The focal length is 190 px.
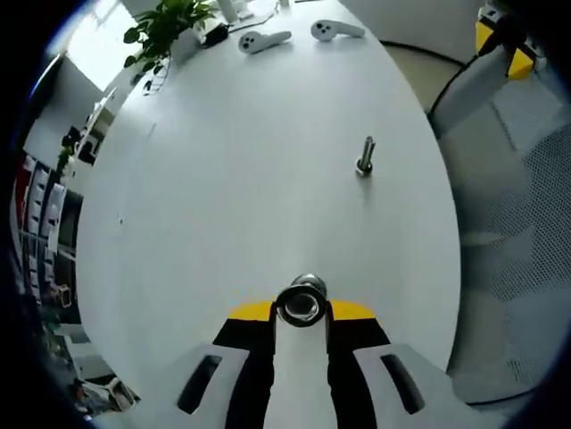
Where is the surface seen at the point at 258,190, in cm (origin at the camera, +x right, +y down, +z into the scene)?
(-4.8, -3.2, 22.9)

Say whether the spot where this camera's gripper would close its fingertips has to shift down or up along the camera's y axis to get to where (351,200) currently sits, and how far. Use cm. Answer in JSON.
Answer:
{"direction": "up", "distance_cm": 6.9}

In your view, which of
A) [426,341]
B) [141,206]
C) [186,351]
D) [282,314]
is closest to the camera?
[282,314]

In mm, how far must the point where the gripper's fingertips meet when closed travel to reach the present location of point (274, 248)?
89

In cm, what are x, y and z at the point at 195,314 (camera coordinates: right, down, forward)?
(-13.8, 13.2, 20.6)

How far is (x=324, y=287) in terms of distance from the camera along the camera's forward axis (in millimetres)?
186

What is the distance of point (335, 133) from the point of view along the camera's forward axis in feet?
0.752

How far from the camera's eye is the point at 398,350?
5.2cm

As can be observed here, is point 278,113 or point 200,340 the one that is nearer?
point 200,340

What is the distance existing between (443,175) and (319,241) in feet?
0.614

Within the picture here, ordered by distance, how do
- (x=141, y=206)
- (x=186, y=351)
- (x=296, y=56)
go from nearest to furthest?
(x=186, y=351) < (x=141, y=206) < (x=296, y=56)

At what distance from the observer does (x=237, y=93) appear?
11.52 inches

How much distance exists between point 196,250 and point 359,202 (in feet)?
0.706

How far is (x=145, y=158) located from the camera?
31.1cm

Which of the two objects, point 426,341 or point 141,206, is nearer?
point 426,341

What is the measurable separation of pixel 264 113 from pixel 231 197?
5.64 inches

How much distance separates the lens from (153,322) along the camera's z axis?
0.708 feet

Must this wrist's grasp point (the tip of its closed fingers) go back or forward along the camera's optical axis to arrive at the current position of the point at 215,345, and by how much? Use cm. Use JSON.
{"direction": "back", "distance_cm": 6.5}

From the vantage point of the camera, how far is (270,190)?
22.6 cm

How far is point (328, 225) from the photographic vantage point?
203 millimetres

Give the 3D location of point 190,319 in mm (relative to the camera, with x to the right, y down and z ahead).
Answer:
(-149, 144, 206)

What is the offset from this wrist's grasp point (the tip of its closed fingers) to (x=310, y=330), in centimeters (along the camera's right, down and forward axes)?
(1.7, 7.3, 5.5)

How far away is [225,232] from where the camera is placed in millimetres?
225

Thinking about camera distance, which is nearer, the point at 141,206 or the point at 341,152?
the point at 341,152

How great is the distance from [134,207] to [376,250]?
43.5 centimetres

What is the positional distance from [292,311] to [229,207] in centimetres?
15.8

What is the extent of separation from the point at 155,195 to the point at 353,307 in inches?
13.81
